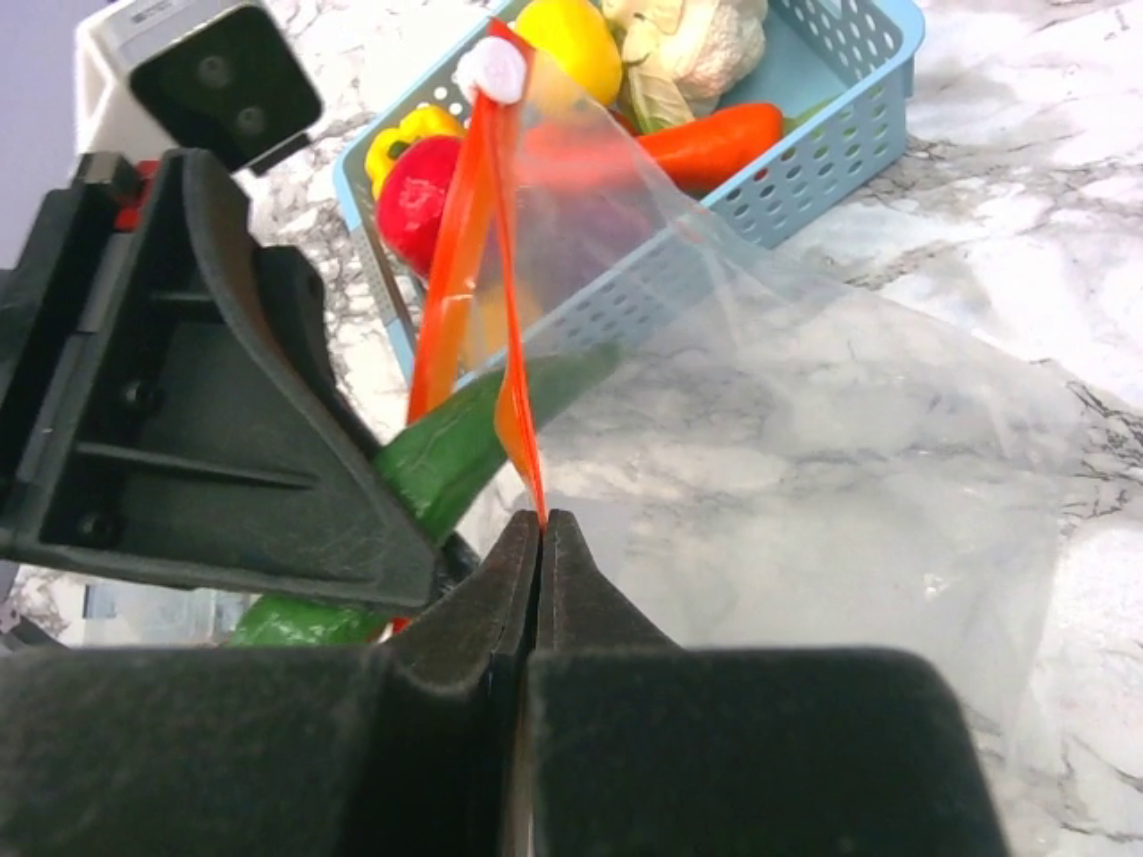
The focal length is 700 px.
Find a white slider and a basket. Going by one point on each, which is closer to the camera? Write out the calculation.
White slider: at (493, 70), depth ≈ 14.5 cm
Basket: at (850, 49), depth ≈ 35.7 cm
Depths: 14.5 < 35.7
Closer to the camera: white slider
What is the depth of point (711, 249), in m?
0.362
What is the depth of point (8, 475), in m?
0.139
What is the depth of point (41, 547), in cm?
13.3
